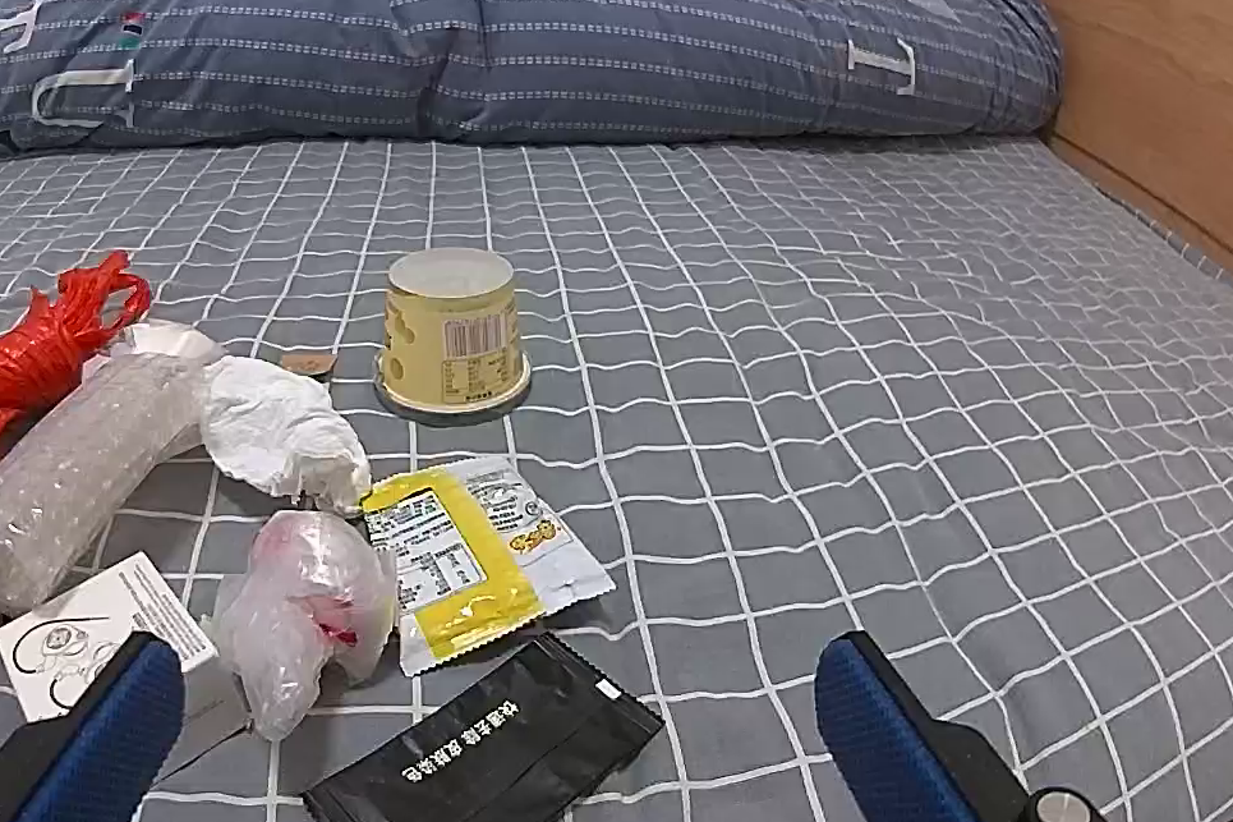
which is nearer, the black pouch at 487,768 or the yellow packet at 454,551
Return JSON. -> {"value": "black pouch"}
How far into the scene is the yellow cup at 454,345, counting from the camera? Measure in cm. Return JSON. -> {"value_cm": 39.5}
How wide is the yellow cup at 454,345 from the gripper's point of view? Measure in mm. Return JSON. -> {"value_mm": 69}
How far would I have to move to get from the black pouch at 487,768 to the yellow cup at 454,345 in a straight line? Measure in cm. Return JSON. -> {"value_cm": 21.4}
